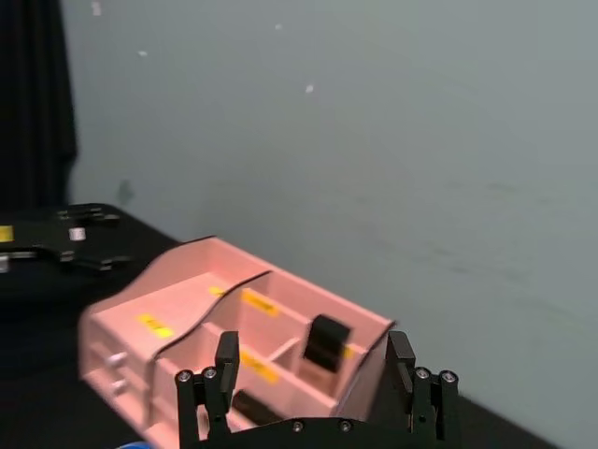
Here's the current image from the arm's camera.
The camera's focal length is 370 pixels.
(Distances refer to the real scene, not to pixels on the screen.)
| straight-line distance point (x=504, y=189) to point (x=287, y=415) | 36.6cm. |
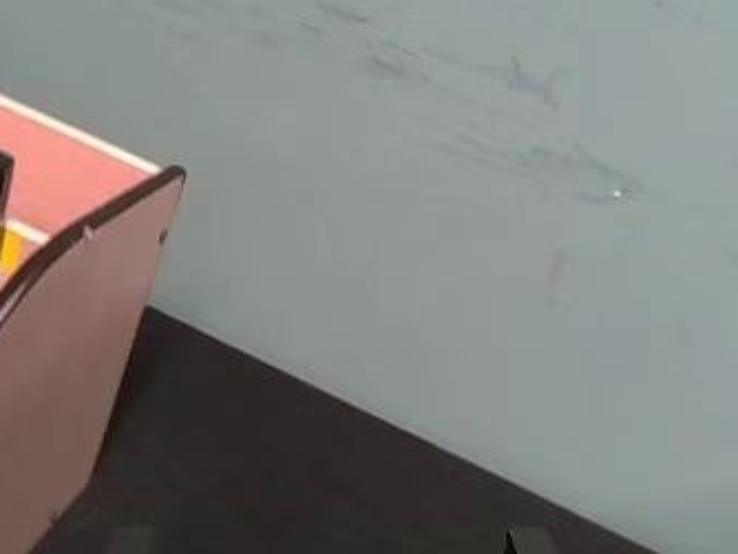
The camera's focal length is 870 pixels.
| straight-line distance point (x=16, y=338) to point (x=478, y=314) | 27.9cm. |
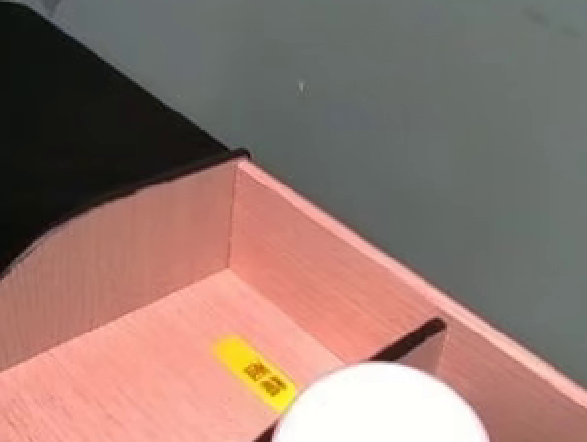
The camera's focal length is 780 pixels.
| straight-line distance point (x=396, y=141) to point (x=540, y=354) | 15.0cm. |
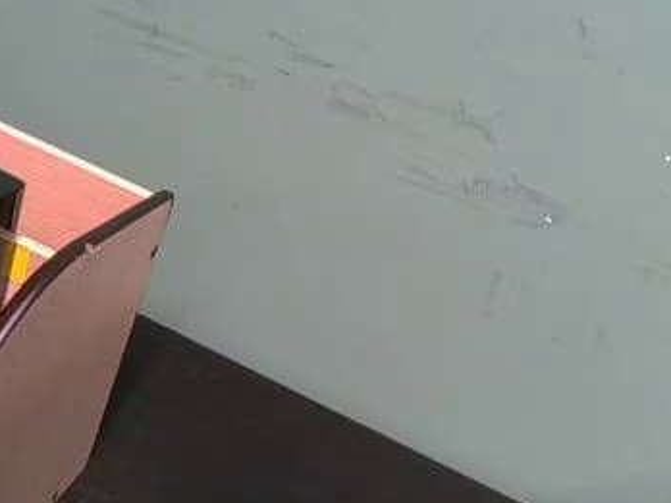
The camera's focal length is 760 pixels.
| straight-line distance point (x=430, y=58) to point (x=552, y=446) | 23.2cm. |
